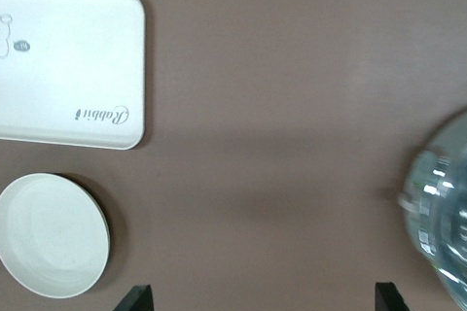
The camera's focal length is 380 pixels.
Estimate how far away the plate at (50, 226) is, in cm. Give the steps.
Real span ≈ 19.5 cm
Edge pixels: (50, 174), (50, 296)
Apparent span = 296 - 174 = 122 px
Distance from the camera = focal length * real span / apparent span = 380 * 19.5 / 122 = 60.7 cm
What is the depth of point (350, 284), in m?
0.522
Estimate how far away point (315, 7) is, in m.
0.480
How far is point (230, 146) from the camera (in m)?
0.525
